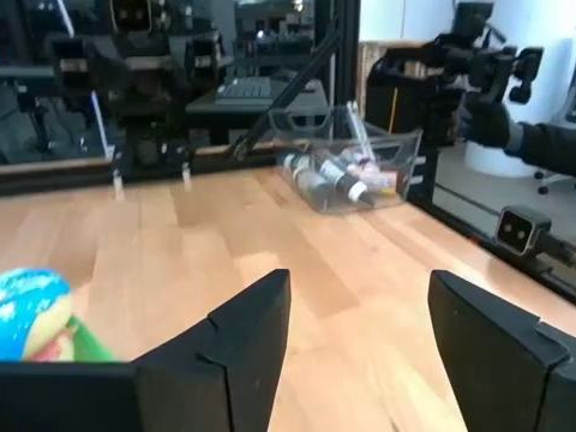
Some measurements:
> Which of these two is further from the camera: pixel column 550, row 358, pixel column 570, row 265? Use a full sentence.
Checking pixel column 550, row 358 against pixel column 570, row 265, the farther from the camera turns out to be pixel column 570, row 265.
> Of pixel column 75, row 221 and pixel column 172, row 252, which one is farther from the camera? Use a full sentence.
Depth comparison of pixel column 172, row 252 and pixel column 75, row 221: the farther is pixel column 75, row 221.
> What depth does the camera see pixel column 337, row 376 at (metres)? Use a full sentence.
Pixel column 337, row 376 has a depth from the camera of 0.284 m.
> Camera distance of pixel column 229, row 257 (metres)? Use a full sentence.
The camera sees pixel column 229, row 257 at a depth of 0.445 m.
